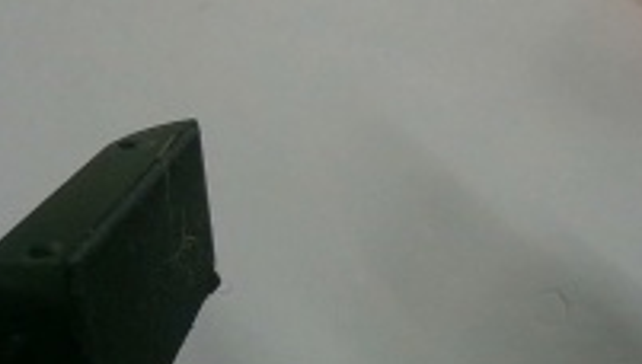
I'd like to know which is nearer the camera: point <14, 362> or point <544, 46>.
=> point <14, 362>
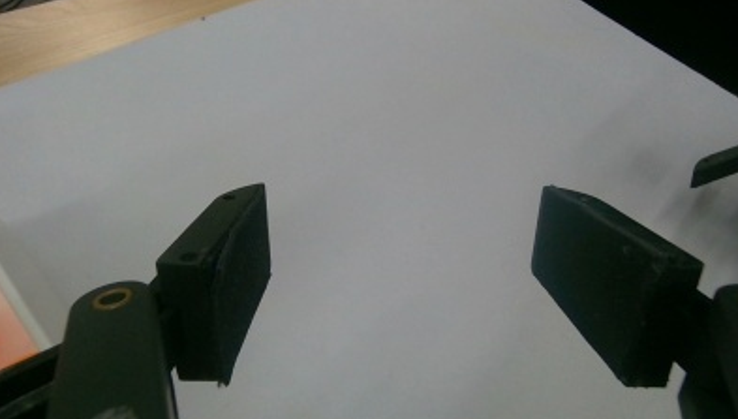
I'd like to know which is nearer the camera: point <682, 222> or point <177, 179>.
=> point <177, 179>
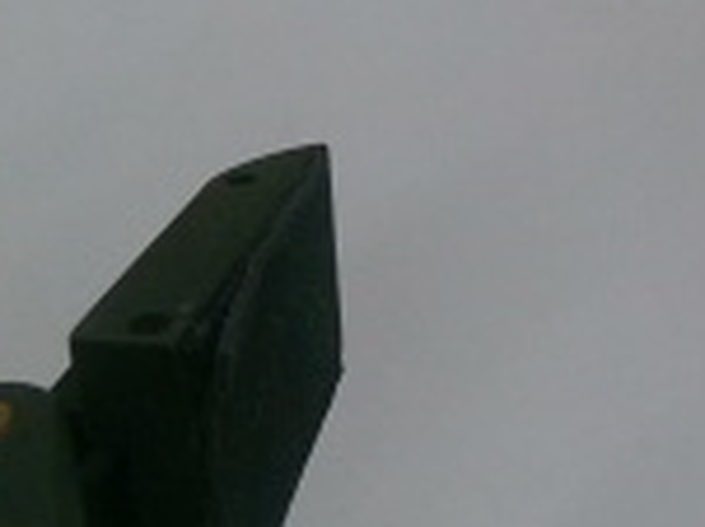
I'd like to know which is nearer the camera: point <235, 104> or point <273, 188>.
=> point <273, 188>
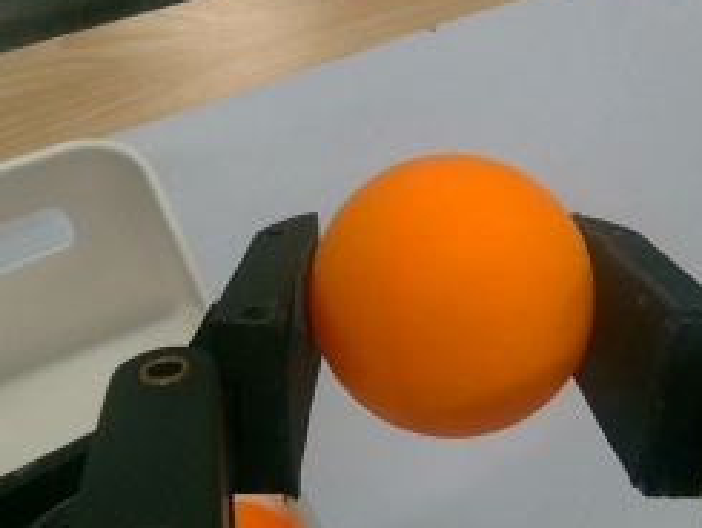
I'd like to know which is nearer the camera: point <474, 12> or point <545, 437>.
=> point <545, 437>
